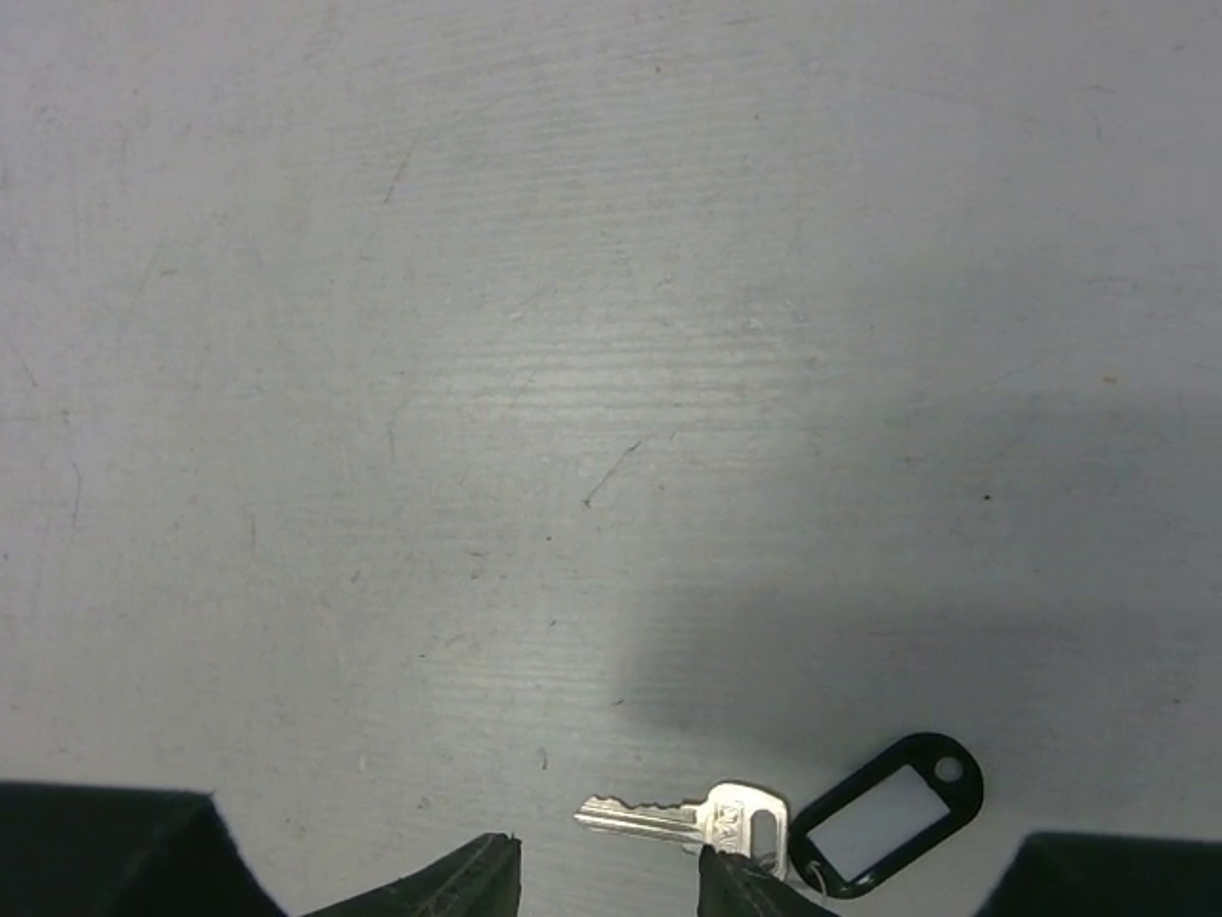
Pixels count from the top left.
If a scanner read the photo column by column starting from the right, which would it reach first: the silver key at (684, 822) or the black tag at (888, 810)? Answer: the black tag
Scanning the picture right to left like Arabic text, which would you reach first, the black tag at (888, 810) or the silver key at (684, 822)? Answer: the black tag
